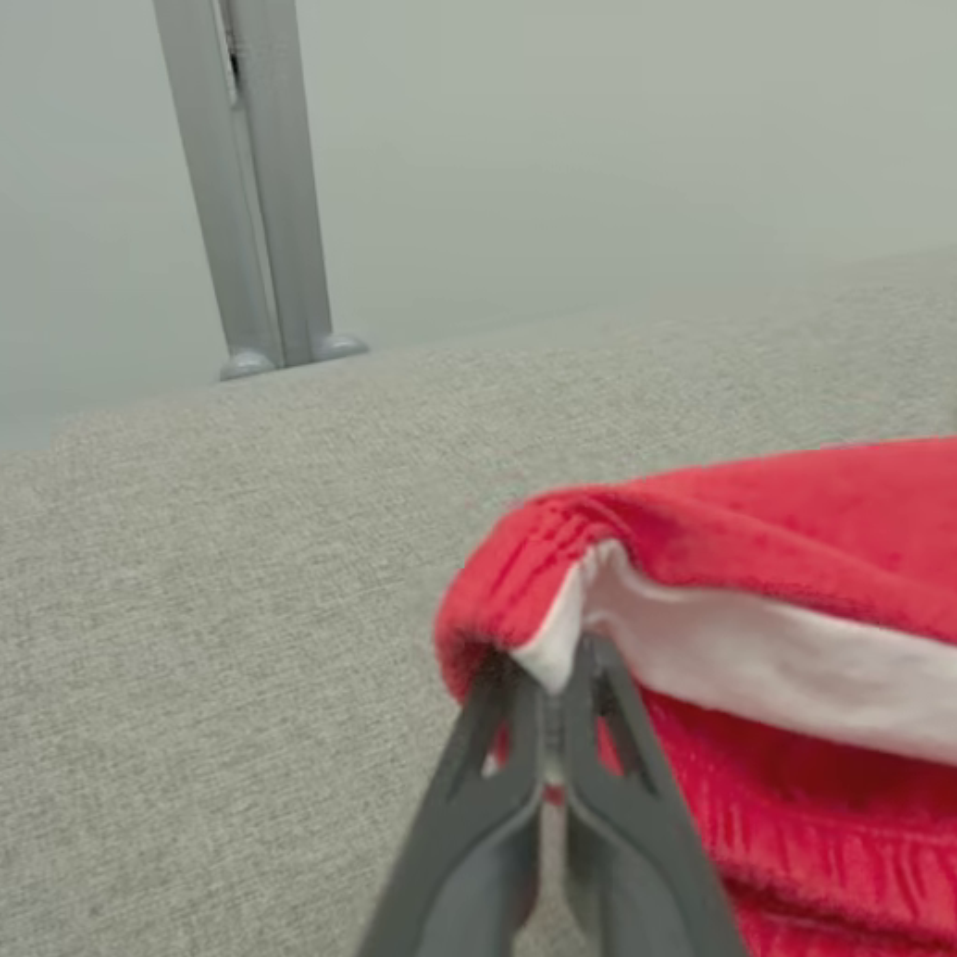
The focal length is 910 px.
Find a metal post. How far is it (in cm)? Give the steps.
Position in the image: (271, 160)
Opposite edges: (191, 177), (311, 155)
Size in the image = √((311 − 191)² + (177 − 155)²) = 122 px
Real size ≈ 7.8 cm
Distance = focal length × real size / size in the image = 910 × 7.8 / 122 = 58.2 cm
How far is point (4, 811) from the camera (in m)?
0.183
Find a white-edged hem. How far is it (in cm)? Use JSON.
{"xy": [550, 669], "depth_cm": 9.1}
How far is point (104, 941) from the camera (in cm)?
16.3
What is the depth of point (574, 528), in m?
0.099
